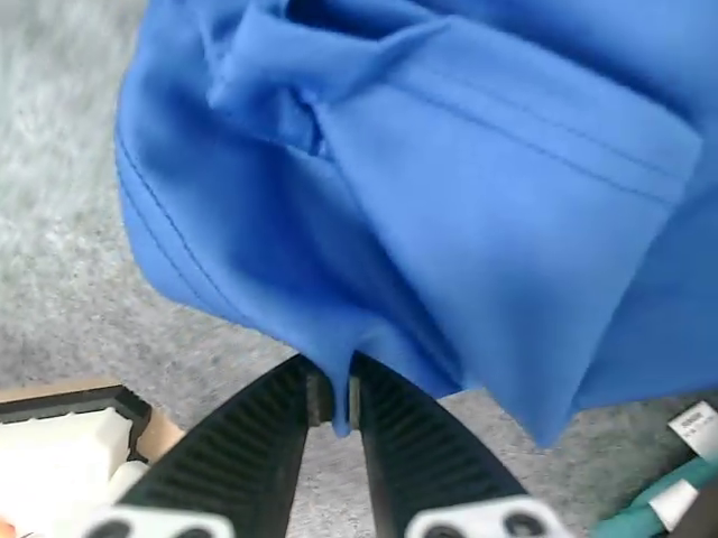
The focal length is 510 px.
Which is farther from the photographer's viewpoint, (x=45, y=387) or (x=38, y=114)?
(x=45, y=387)

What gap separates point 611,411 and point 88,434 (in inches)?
7.04

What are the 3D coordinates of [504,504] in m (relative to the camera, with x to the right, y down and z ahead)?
(0.021, 0.034, 0.073)

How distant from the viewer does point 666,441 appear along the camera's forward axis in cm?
17.9

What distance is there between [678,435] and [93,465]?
201 millimetres

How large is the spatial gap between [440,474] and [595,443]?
12.4 cm

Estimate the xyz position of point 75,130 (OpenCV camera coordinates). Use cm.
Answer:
(-7.4, -3.6, 13.6)

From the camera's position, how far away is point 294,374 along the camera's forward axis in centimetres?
11.5

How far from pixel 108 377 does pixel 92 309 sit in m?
0.028

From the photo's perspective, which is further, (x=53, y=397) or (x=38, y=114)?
(x=53, y=397)

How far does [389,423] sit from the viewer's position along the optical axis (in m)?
0.102

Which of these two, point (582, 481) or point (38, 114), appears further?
point (582, 481)

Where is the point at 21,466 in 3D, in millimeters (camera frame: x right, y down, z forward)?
(-114, 70, 176)

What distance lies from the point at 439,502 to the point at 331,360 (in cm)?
4.7

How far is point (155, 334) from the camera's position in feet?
0.551

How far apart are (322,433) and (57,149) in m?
0.124

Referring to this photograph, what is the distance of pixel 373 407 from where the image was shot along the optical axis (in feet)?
0.357

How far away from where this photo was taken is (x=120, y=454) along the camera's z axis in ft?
0.598

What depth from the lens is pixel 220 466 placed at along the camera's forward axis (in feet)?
0.281

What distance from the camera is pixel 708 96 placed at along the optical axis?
0.114 m

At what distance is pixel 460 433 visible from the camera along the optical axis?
96 mm
